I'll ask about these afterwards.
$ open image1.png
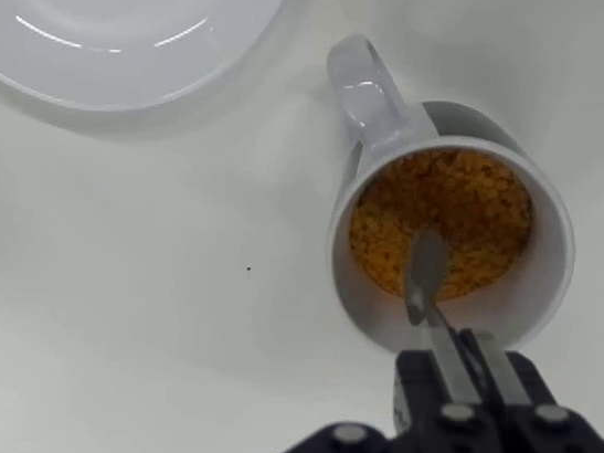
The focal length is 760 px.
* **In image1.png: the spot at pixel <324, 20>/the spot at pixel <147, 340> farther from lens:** The spot at pixel <147, 340>
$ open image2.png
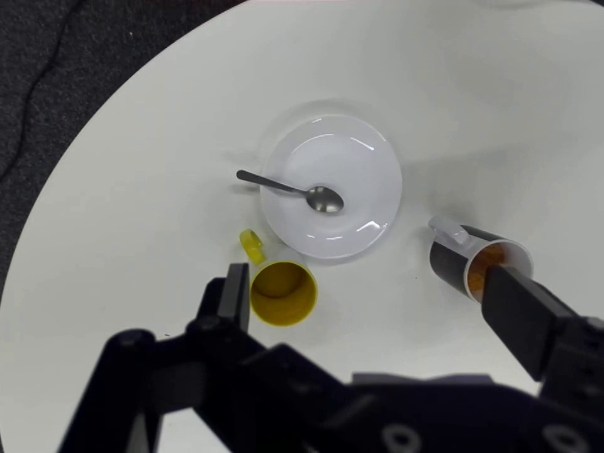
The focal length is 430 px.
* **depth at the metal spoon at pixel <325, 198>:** 22.8 inches
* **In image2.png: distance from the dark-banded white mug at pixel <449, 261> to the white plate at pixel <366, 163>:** 6.5 inches
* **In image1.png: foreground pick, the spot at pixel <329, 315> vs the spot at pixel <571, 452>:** The spot at pixel <571, 452>
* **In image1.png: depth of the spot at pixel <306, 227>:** 14.9 inches
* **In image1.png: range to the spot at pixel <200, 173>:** 14.8 inches
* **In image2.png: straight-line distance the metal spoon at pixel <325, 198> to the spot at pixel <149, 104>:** 10.1 inches
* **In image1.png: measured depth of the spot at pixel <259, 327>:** 15.7 inches
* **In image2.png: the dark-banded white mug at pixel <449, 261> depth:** 22.3 inches
